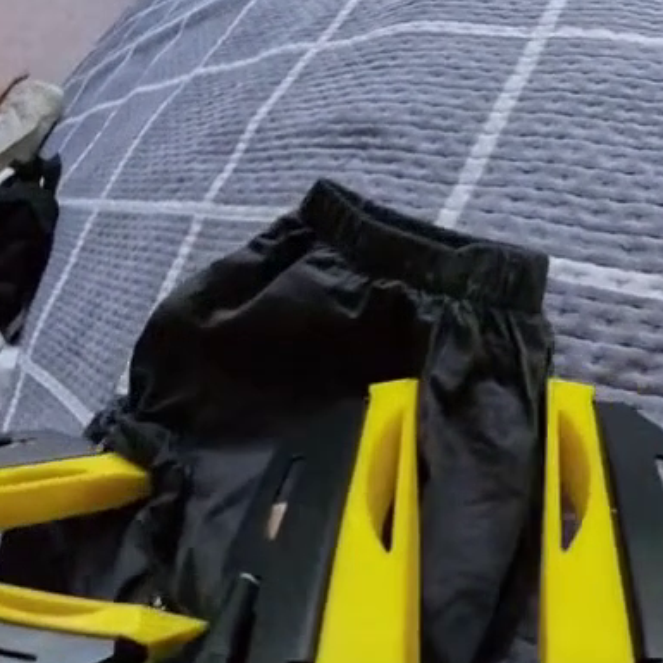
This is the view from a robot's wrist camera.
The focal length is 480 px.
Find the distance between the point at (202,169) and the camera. 15.4 inches
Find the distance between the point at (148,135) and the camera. 19.7 inches
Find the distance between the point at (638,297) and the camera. 6.6 inches
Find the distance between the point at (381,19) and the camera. 14.1 inches
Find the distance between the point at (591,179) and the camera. 8.0 inches
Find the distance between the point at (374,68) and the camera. 12.8 inches
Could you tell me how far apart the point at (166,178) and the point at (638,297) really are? 15.5 inches
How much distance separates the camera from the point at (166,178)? 16.7 inches
